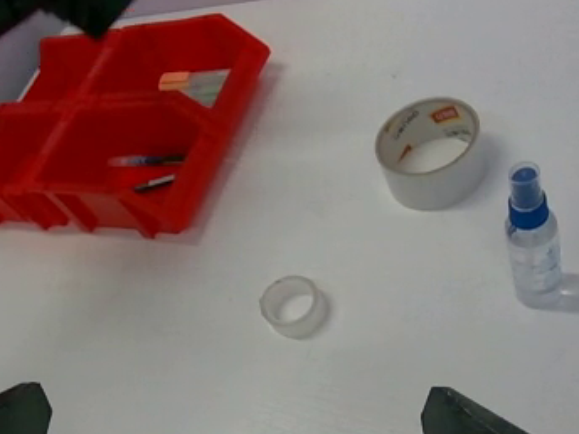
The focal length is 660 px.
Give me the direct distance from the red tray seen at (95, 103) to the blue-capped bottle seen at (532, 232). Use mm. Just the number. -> 488
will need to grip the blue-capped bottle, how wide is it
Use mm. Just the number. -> 31
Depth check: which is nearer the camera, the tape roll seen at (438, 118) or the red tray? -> tape roll
